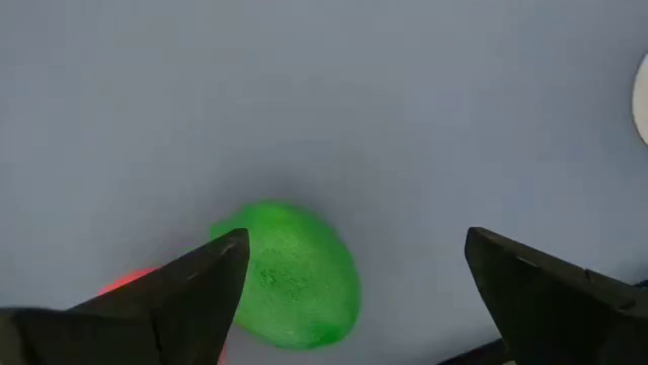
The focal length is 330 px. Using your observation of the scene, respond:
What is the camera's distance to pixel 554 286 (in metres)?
0.070

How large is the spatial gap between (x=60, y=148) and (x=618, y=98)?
0.320m

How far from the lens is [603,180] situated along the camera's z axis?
0.644 feet

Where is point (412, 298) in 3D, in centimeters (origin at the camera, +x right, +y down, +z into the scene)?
(5.5, 7.1, 20.4)

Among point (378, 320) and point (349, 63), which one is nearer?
point (349, 63)

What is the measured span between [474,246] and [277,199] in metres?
0.116

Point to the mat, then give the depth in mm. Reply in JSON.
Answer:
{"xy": [405, 233], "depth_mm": 197}

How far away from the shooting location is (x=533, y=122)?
0.620ft

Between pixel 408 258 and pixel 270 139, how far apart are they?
0.108 meters

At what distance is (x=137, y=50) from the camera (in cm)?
17.4

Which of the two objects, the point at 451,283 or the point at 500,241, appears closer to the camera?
the point at 500,241

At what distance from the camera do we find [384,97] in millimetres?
183

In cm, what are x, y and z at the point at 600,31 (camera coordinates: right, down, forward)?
(15.5, -8.6, 18.2)

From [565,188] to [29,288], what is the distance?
32.7 centimetres

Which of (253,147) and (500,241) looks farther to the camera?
(253,147)

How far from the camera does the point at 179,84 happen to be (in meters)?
0.178

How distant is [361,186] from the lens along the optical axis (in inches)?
7.52

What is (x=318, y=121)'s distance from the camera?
0.604 ft
